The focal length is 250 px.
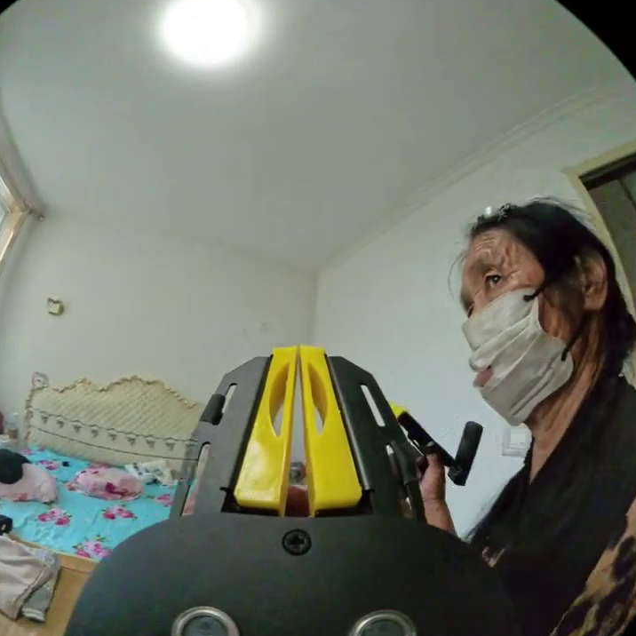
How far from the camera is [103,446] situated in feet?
5.232

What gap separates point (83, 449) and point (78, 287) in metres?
2.050

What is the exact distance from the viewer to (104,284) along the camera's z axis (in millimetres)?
2439

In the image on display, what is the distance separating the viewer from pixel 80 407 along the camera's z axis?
1665 millimetres

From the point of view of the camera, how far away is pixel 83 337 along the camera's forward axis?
6.978 feet

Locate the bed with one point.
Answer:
[70,520]

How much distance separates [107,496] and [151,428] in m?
0.955

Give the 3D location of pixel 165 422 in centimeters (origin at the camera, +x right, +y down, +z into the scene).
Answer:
(-155.7, 103.8, 206.6)

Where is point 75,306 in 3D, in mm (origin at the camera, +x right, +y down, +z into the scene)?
(-3021, -284, 2168)

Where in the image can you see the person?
(568,467)

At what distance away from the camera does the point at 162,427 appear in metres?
2.020

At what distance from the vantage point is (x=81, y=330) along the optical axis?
213.7cm

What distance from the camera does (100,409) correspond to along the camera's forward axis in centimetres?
177.1

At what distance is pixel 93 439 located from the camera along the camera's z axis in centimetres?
157.9
